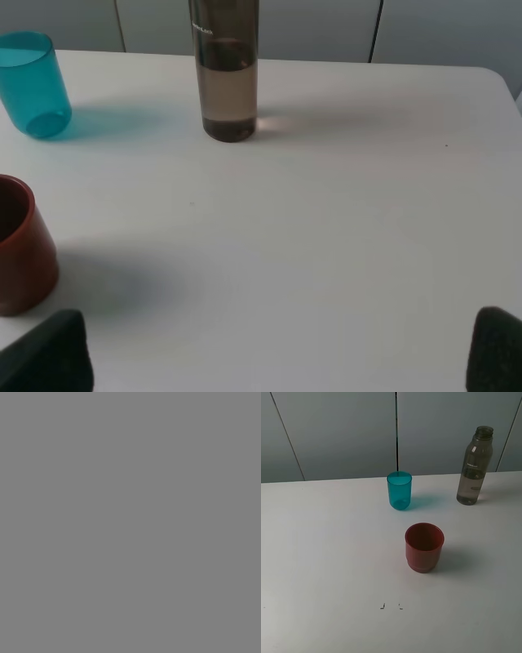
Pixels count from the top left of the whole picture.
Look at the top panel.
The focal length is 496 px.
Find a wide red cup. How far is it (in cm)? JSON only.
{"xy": [21, 245], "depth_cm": 35.0}
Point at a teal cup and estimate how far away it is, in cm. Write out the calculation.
Pixel: (33, 84)
Opposite edges: (14, 32), (46, 138)
Size in the image = √((46 - 14)² + (138 - 32)²) = 111 px
Actual size ≈ 11.1 cm
Depth = focal length · actual size / size in the image = 496 · 11.1 / 111 = 49.6 cm
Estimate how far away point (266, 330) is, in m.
0.391
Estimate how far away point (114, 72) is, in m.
0.629
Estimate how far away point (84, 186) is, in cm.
49.4
